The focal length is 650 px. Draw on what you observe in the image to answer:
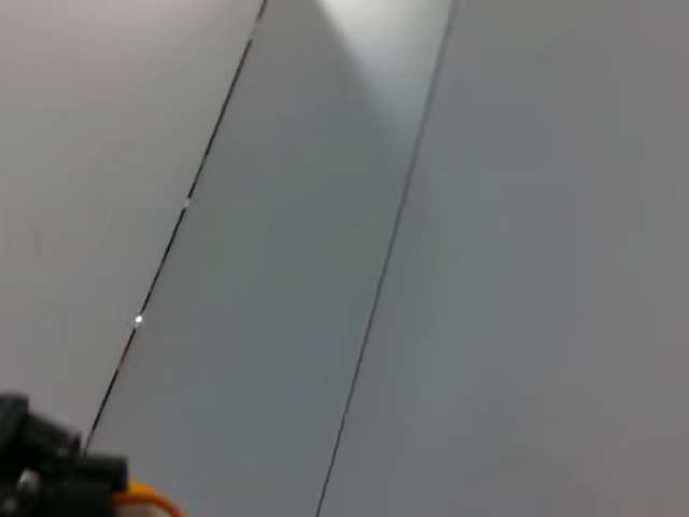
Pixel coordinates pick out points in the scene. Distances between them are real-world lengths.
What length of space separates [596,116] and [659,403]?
279 millimetres

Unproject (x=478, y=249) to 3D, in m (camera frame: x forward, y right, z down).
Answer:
(0.646, 0.125, -0.011)

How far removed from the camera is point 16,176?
0.817 m

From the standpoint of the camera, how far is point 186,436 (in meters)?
0.776

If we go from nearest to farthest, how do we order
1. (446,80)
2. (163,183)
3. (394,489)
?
(394,489) → (446,80) → (163,183)

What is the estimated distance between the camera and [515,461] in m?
0.534

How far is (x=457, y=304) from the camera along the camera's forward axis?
0.634 m

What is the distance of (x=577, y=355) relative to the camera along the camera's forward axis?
1.762 ft

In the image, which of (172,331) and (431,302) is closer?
(431,302)

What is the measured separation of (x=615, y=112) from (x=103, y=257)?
67.2cm

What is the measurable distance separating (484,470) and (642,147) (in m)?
0.312

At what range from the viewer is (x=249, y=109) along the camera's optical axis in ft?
3.257

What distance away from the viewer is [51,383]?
857mm

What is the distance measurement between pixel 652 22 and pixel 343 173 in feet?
1.201

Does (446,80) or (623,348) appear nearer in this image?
(623,348)

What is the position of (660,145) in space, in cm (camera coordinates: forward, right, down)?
(57.0, 26.7, -9.9)

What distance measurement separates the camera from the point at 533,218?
0.621 meters
